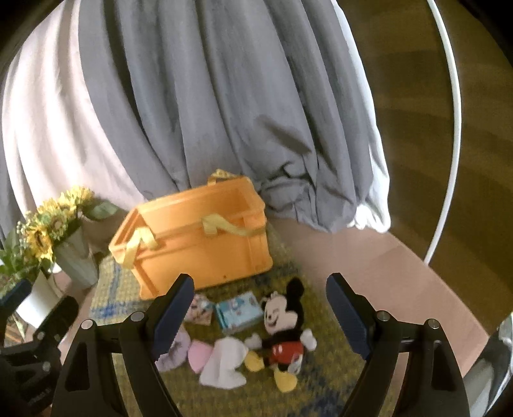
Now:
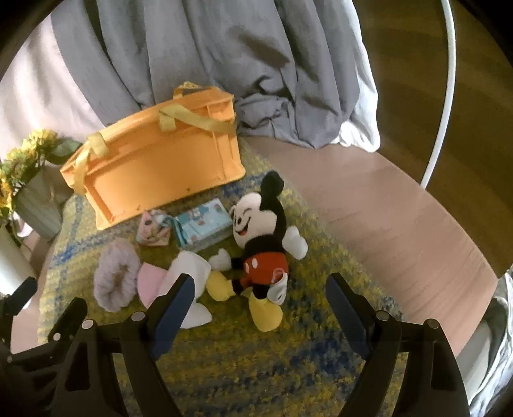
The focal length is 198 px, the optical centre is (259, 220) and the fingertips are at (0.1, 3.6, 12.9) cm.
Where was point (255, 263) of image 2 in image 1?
[281, 349]
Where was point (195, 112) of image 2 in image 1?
[233, 223]
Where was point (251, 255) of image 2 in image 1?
[278, 342]
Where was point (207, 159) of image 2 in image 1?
[242, 256]
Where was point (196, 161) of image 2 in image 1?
[232, 257]
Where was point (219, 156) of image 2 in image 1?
[251, 254]
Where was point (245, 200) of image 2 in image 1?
[274, 302]
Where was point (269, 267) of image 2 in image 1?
[290, 352]
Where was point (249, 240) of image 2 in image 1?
[277, 331]
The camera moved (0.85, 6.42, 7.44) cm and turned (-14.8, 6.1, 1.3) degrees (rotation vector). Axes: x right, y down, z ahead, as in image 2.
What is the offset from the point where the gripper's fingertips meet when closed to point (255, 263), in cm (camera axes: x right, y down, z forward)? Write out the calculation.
Match in image 1: (281, 349)
Lens distortion: too large to triangulate
Depth by eye ≈ 17.0 cm
Right of the camera = (x − centre x) × depth / focal length = (255 − 259) × 17.0 / 198 = -0.3 cm
Down from the camera = (y − centre y) × depth / focal length = (263 − 220) × 17.0 / 198 = 3.7 cm
From the fingertips = (right, down, depth) − fingertips = (-0.3, 3.7, 17.0) − (0.1, 3.6, 12.9) = (-0.4, 0.1, 4.1) cm
Between the fingers? no
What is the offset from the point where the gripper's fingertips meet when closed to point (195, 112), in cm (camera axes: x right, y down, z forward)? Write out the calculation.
Match in image 1: (233, 223)
Lens distortion: too large to triangulate
Depth by eye ≈ 21.7 cm
Right of the camera ≈ -8.3 cm
Down from the camera ≈ -13.8 cm
From the fingertips = (right, down, depth) − fingertips = (-8.3, -13.8, 21.7) − (0.1, 3.6, 12.9) = (-8.4, -17.4, 8.8) cm
Between the fingers? no
